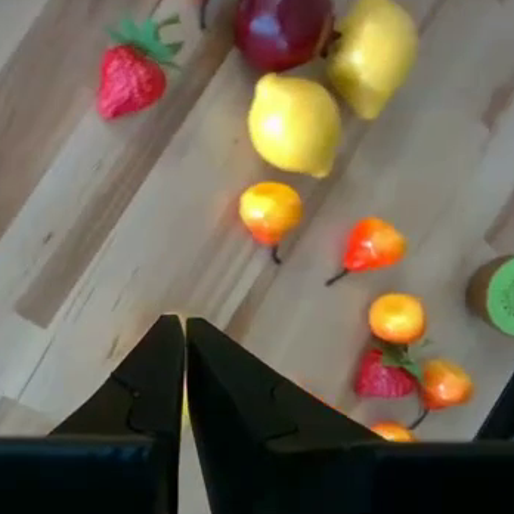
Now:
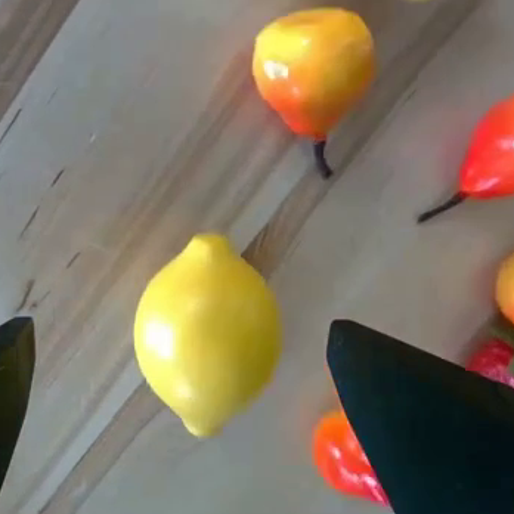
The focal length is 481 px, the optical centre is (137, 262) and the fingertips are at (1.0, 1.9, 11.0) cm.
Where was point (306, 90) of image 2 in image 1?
[271, 225]
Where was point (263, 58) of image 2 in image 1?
[247, 208]
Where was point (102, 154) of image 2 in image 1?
[158, 259]
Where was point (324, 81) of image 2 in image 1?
[279, 220]
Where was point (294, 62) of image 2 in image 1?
[264, 212]
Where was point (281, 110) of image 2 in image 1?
[254, 231]
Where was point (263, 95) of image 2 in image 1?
[247, 225]
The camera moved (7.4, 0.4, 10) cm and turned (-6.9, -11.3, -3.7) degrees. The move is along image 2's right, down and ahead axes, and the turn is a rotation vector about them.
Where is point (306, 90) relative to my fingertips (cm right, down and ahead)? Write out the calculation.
Match in image 1: (271, 225)
Lens distortion: small
Without the rotation = (271, 225) rotated by (6.9, 11.3, 3.7) degrees = (388, 173)
Shift in y = 173 - 90 = 83 px
Pixels from centre = 173 - 262 = -89 px
Depth = (focal length * move down - pixels from centre * move ahead) / shift = (481 * 0.4 - (-89) * 10) / 83 = (192.4 - (-890)) / 83 = 1082.4 / 83 = 13.0 cm
Right of the camera = (x - centre x) * depth / focal length = (306 - 137) * 13.0 / 481 = 4.6 cm
Down from the camera = (y - centre y) * depth / focal length = (90 - 262) * 13.0 / 481 = -4.6 cm
Offset = (right, down, depth) - fingertips = (4.6, -4.6, 13.0) - (1.0, 1.9, 11.0) = (3.6, -6.5, 2.0) cm
Between the fingers? no
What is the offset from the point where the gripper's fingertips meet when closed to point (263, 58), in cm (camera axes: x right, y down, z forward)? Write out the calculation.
Match in image 1: (247, 208)
Lens distortion: small
Without the rotation = (247, 208) rotated by (6.9, 11.3, 3.7) degrees = (362, 153)
Shift in x = 362 - 263 = 99 px
Pixels from centre = 362 - 137 = 225 px
Depth = (focal length * move right - pixels from centre * move ahead) / shift = (481 * 7.4 - 225 * 10) / 99 = (3559.4 - 2250) / 99 = 1309.4 / 99 = 13.2 cm
Right of the camera = (x - centre x) * depth / focal length = (263 - 137) * 13.2 / 481 = 3.5 cm
Down from the camera = (y - centre y) * depth / focal length = (58 - 262) * 13.2 / 481 = -5.6 cm
Offset = (right, down, depth) - fingertips = (3.5, -5.6, 13.2) - (1.0, 1.9, 11.0) = (2.5, -7.5, 2.2) cm
Between the fingers? no
